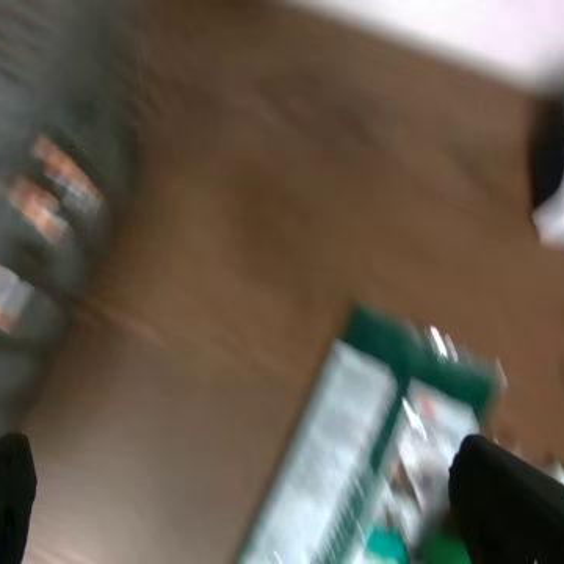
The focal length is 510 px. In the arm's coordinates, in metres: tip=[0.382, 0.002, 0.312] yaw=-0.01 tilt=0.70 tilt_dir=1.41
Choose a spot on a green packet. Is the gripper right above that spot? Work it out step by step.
Green packet: at (389, 354)
Where the gripper would land: (188, 417)
Gap right in the picture ≈ 0.166 m
Gap up in the picture ≈ 0.053 m
Picture right, in the arm's axes = (cos(yaw), sin(yaw)) = (cos(-0.01), sin(-0.01)) = (1.000, -0.010)
Picture up, in the arm's axes = (-sin(yaw), cos(yaw)) = (0.010, 1.000)
Move = gap right × picture right + gap up × picture up = 0.166 × (1.000, -0.010) + 0.053 × (0.010, 1.000) = (0.167, 0.051) m
New position = tip + move = (0.382, 0.002) + (0.167, 0.051) = (0.549, 0.053) m
Length of the move = √(0.167² + 0.051²) = 0.175 m
Lined up (within 0.02 m)? 0.175 ≥ 0.02, so no
